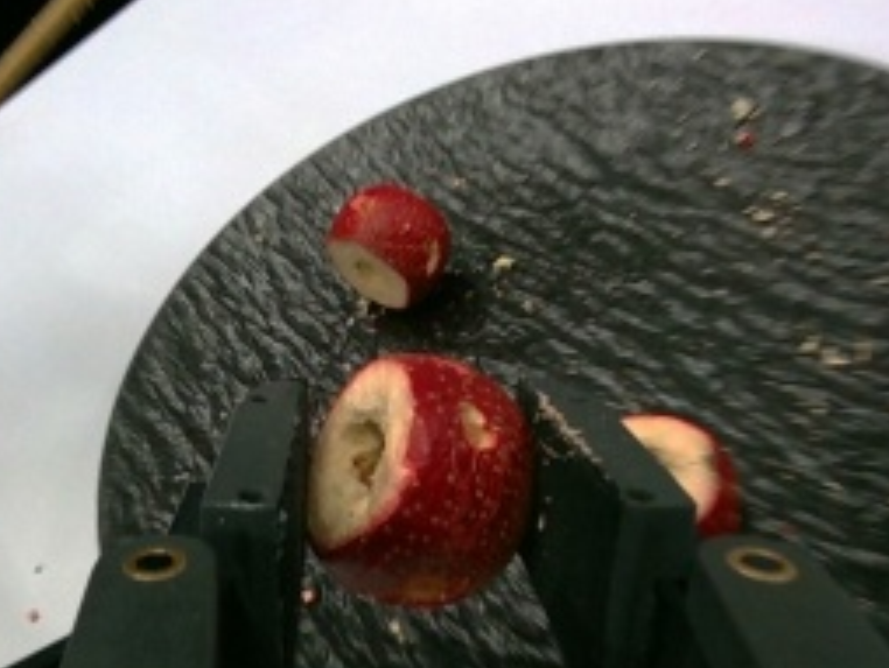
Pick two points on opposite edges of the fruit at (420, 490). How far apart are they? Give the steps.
Real size ≈ 3.0 cm
Edges: (420, 354), (420, 603)
Size in pixels = 603 - 354 = 249 px
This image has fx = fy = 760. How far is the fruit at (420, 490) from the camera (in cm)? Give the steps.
Depth = focal length * real size / size in pixels = 760 * 3.0 / 249 = 9.2 cm
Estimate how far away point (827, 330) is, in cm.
14.8
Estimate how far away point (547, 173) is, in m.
0.207
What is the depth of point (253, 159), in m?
0.304
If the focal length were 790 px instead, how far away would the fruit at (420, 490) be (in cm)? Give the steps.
Depth = focal length * real size / size in pixels = 790 * 3.0 / 249 = 9.5 cm
